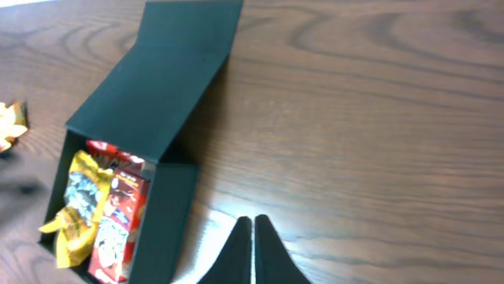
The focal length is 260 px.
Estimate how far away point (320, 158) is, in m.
0.291
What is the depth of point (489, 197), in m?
0.224
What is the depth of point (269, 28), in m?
0.337
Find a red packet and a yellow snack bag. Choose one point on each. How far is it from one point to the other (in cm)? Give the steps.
Red packet: at (124, 204), depth ≈ 30.8 cm
Yellow snack bag: at (75, 221), depth ≈ 37.6 cm
Gap across the image ≈ 11.5 cm
Depth gap = 37.6 - 30.8 = 6.8 cm
Total distance = √(gap across the image² + depth gap²) = √(11.5² + 6.8²) = 13.4 cm
